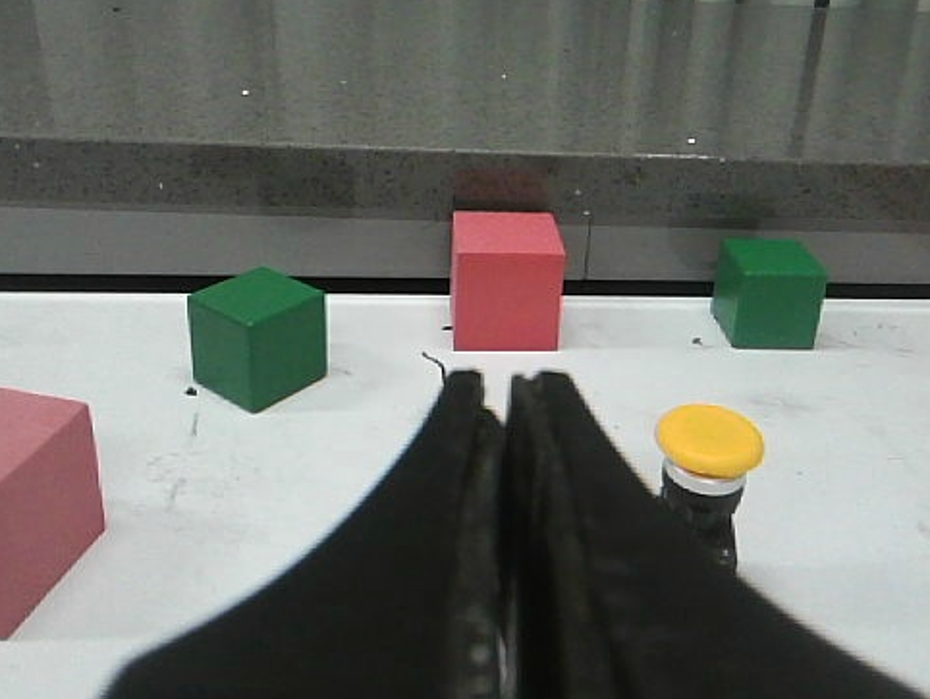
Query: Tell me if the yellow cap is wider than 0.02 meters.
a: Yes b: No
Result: a
